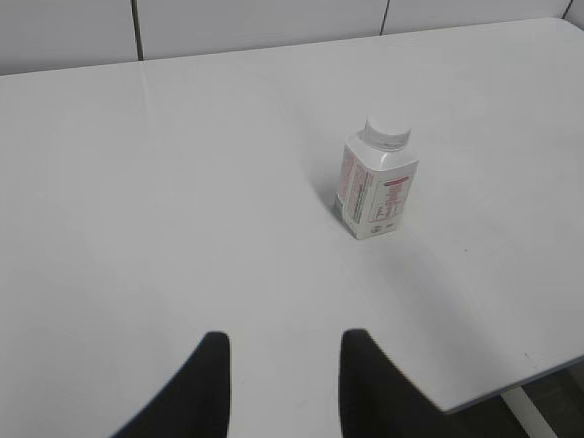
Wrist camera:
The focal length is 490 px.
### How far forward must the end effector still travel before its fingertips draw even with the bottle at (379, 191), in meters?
~0.293 m

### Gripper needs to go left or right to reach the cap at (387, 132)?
right

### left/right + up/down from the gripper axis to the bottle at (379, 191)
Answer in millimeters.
right by 80 mm; down by 43 mm

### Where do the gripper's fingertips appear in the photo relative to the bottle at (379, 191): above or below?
below

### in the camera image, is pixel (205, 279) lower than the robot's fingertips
no

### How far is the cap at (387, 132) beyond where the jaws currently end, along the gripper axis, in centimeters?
~28.4 cm

